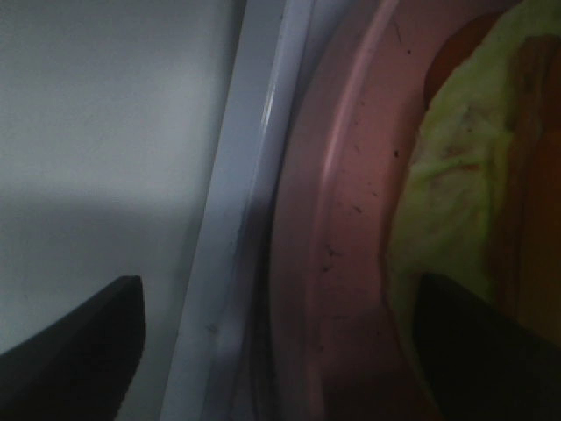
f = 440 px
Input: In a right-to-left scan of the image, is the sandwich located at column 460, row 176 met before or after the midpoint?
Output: Before
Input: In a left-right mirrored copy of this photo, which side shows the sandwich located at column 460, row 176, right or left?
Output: Left
